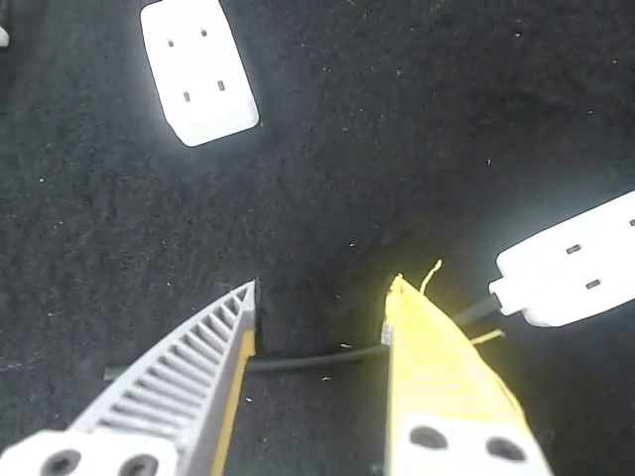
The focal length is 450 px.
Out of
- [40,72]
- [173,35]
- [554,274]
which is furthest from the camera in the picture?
[40,72]

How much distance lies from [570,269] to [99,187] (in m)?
0.158

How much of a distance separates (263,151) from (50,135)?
0.264ft

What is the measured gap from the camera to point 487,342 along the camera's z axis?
154 millimetres

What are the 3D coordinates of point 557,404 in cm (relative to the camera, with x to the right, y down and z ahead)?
(8.3, 5.7, 14.9)

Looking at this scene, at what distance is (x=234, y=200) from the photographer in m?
0.163

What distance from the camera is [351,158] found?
0.551 feet

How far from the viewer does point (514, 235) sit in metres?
0.164

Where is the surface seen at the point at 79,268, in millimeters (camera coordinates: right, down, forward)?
(-79, 13, 159)

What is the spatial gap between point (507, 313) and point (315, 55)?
0.118 metres

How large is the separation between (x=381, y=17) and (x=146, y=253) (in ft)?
0.423

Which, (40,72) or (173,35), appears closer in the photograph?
(173,35)

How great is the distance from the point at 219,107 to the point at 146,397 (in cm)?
9.5

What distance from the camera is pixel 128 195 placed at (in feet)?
0.538

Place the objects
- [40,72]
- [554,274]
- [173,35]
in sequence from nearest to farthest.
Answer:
[554,274] → [173,35] → [40,72]

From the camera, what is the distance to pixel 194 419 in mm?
84

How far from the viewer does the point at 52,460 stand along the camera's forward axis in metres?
0.071

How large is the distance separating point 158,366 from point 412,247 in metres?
0.099

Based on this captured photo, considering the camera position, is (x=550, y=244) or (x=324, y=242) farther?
(x=324, y=242)

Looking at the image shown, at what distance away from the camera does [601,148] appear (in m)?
0.170

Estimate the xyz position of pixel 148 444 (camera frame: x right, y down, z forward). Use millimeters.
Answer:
(-26, 35, 75)

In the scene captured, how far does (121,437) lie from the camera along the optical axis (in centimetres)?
7.7

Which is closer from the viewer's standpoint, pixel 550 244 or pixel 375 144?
pixel 550 244
